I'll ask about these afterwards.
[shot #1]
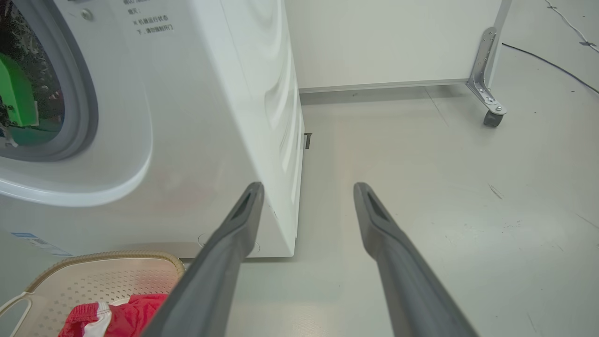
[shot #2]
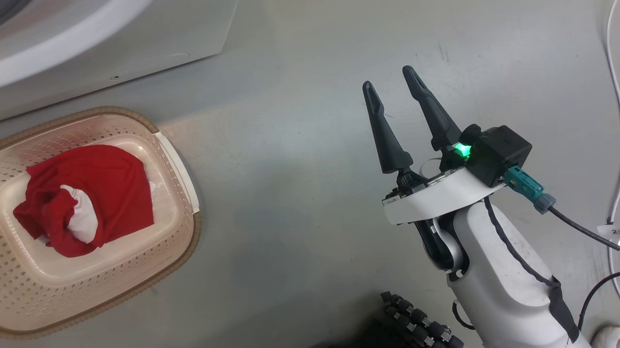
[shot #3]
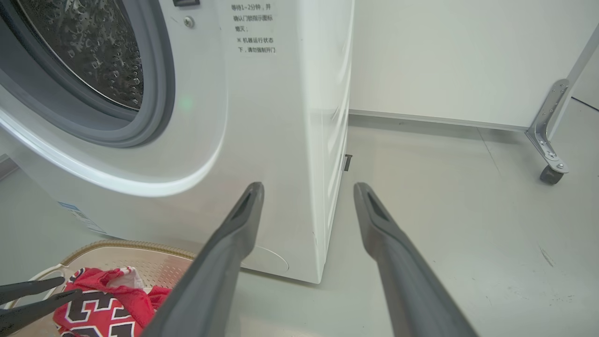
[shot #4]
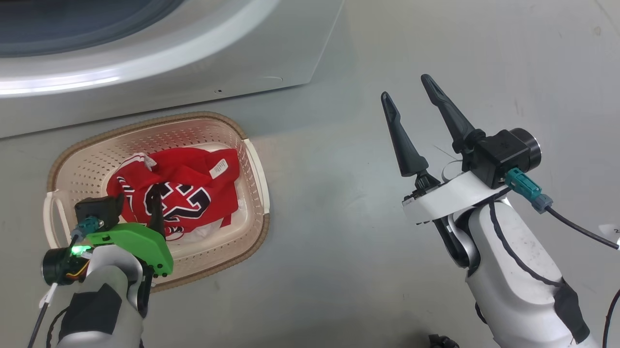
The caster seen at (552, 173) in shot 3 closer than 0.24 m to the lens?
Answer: Nope.
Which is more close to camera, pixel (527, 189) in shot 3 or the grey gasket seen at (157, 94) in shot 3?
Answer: The grey gasket seen at (157, 94) in shot 3.
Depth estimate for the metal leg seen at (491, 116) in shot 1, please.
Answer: 0.617 m.
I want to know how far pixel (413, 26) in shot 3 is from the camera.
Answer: 0.581 m.
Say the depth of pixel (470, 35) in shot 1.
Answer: 0.626 m.
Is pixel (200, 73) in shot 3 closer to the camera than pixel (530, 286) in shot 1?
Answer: Yep.
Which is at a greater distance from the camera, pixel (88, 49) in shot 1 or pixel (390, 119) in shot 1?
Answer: Pixel (390, 119) in shot 1.
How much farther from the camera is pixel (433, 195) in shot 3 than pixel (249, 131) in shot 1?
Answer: 0.340 m.
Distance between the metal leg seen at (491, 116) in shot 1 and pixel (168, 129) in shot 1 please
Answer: 0.776 m.
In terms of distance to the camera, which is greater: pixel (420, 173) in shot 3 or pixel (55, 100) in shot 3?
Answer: Pixel (420, 173) in shot 3.
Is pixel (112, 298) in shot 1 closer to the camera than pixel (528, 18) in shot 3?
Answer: Yep.
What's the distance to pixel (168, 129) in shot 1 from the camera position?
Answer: 0.218 m.
